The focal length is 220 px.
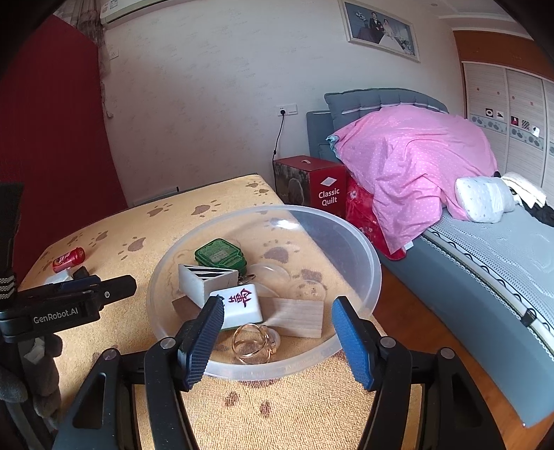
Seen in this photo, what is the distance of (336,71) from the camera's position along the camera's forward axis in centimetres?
149.7

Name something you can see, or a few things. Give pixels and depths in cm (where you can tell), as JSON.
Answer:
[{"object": "bed", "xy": [489, 249]}, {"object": "pale wooden block", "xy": [295, 314], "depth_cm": 16.3}]

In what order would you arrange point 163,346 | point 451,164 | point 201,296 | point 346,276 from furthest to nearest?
point 451,164 > point 346,276 > point 201,296 > point 163,346

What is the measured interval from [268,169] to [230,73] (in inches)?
33.47

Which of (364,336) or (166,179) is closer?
(364,336)

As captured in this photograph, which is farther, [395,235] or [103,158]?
[103,158]

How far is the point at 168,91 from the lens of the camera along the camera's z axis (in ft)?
4.003

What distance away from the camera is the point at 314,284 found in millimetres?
209

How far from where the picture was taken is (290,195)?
1.510 m

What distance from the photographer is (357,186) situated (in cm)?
131.9

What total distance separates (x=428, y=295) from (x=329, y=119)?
4.591ft

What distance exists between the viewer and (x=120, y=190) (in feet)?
4.351

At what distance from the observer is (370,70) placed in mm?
1545

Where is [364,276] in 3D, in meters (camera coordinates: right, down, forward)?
(0.079, 0.046, 0.181)

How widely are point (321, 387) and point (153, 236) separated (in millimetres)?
349

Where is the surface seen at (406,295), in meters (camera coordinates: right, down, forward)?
(0.683, 0.360, 0.955)

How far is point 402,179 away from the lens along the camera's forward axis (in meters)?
0.901

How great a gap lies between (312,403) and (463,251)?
3.051 feet
